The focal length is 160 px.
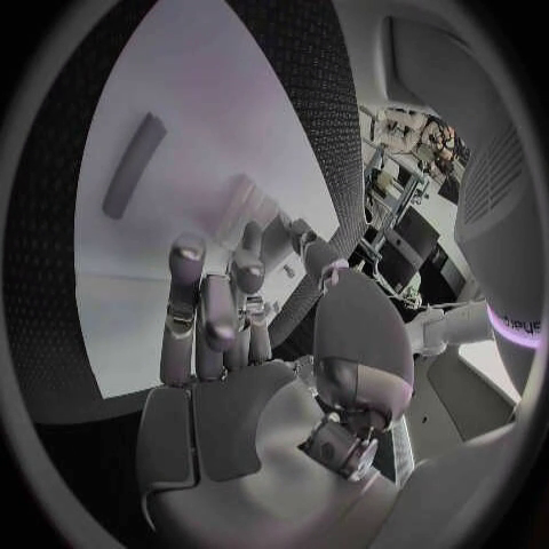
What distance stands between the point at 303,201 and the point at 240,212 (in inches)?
4.01

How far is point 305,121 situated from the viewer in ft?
0.39

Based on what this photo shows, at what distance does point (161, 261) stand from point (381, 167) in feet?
5.04

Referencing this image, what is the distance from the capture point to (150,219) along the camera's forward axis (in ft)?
0.29

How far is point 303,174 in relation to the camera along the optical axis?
16.2 cm

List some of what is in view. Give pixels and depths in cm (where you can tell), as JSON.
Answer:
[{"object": "grey bar", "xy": [134, 166]}, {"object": "board", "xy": [206, 114], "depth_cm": 7.2}]

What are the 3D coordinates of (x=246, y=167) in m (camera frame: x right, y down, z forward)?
(-0.021, -0.070, 0.115)

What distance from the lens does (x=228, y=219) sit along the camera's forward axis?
0.413ft

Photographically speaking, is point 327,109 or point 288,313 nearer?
point 327,109

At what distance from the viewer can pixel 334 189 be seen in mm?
229

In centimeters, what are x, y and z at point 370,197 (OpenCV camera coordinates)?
(80.9, -50.4, 105.2)

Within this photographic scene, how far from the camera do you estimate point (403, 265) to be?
3.113ft

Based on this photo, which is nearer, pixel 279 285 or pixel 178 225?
pixel 178 225

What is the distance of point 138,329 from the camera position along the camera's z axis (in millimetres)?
127

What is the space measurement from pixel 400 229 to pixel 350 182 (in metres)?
1.11

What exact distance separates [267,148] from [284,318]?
0.43 meters

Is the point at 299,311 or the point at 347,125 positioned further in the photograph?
the point at 299,311

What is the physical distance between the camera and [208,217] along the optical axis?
12.0cm
